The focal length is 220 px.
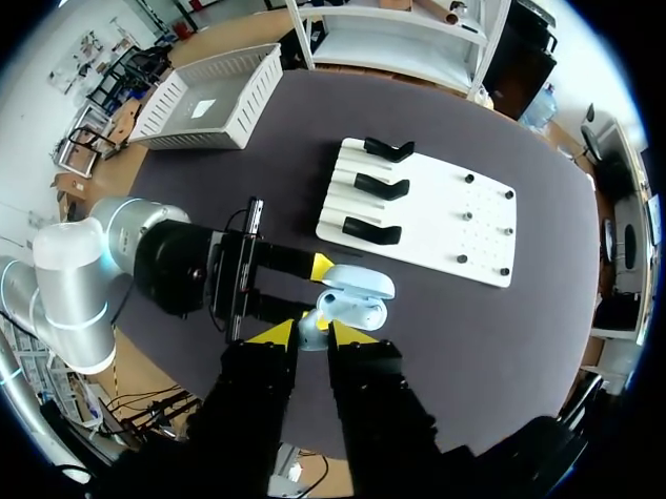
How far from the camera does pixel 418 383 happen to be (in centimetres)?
25.1

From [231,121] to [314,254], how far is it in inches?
9.99

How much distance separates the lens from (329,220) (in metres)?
0.289

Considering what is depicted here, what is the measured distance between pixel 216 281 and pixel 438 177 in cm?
30.4

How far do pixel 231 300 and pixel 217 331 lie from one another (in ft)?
0.574

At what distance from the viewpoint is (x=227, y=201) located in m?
0.321

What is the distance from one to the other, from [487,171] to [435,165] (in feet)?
0.339

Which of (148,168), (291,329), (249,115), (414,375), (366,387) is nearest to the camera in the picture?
(366,387)

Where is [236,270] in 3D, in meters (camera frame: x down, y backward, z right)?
(0.017, -0.168, -0.078)

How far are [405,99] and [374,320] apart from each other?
377mm

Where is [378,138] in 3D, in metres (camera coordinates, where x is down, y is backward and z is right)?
(-0.172, -0.310, 0.072)

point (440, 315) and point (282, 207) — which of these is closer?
point (440, 315)

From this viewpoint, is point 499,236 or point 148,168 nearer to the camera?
point 499,236

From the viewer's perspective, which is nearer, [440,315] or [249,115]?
[440,315]

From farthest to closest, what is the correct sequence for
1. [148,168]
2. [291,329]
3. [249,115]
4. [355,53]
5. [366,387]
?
1. [355,53]
2. [148,168]
3. [249,115]
4. [291,329]
5. [366,387]

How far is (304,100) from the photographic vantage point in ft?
1.109

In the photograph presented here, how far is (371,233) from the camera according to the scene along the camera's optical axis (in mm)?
258

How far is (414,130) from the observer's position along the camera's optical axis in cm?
30.6

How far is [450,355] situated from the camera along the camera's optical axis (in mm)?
252

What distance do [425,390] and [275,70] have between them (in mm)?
609

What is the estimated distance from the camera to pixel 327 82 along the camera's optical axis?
34.1 cm

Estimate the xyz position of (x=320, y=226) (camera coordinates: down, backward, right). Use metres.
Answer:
(-0.030, -0.289, -0.016)

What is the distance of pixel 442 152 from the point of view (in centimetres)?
29.5
